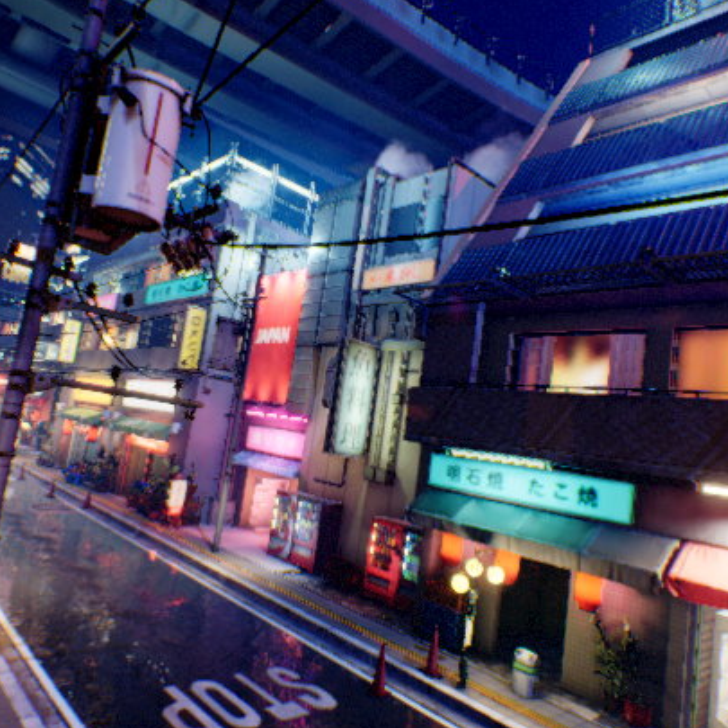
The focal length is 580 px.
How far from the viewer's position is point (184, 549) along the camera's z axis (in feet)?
56.1

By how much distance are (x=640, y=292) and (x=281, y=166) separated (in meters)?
42.7

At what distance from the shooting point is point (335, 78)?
32001 millimetres

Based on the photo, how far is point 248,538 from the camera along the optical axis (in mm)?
20438

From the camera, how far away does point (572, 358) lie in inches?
491

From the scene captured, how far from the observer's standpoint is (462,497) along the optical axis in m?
12.7

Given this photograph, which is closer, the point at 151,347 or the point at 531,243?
the point at 531,243

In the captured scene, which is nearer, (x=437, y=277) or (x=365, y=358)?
(x=437, y=277)

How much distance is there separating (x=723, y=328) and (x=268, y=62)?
27.4m

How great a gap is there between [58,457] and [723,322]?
32083 millimetres

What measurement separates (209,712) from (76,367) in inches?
1113

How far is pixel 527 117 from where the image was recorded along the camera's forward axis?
3618 cm

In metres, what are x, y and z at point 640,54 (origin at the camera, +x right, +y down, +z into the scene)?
(8.25, -9.34, 18.23)

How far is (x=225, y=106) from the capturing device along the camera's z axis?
34840mm

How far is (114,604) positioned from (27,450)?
104ft

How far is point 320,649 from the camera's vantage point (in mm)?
11519

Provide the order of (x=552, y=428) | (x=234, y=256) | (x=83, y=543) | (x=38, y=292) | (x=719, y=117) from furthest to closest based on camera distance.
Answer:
(x=234, y=256) → (x=83, y=543) → (x=719, y=117) → (x=552, y=428) → (x=38, y=292)

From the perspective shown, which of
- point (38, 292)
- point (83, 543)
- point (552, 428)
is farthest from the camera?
point (83, 543)

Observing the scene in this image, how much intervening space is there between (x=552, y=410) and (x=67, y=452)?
29.2 metres

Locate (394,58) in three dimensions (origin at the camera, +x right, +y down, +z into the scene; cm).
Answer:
(151, -1642, 3120)

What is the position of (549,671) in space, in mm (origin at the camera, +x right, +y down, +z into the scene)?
(3720, 6282, 12146)

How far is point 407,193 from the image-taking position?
60.7 feet

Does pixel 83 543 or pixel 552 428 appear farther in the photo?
pixel 83 543
